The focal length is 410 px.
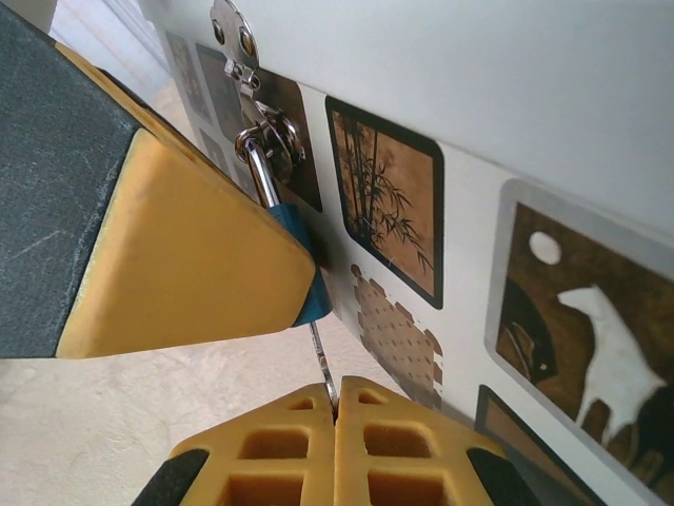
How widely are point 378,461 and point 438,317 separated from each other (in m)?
0.024

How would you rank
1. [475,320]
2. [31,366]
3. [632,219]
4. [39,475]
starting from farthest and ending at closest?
[31,366] → [39,475] → [475,320] → [632,219]

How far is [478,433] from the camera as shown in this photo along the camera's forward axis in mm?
70

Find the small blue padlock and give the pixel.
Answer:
[288,217]

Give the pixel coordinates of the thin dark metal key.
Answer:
(320,356)

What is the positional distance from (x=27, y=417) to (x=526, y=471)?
0.332m

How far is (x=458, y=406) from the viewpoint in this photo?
0.242ft

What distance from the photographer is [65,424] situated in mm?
254

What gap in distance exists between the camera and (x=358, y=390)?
0.084 metres

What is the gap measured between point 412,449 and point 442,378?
0.014 metres

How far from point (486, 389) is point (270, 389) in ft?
0.481

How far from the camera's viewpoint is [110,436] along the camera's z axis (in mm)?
229

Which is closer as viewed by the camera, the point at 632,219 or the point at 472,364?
the point at 632,219

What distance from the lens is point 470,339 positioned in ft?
0.200

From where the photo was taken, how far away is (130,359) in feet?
0.843

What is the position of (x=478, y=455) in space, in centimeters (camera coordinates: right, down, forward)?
(2.1, 3.1, 6.2)

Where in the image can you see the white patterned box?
[548,84]

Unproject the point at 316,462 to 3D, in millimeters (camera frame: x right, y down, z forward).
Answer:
(-3, 31, 61)

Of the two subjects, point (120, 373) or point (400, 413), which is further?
point (120, 373)

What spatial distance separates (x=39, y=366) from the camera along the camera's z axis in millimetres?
307
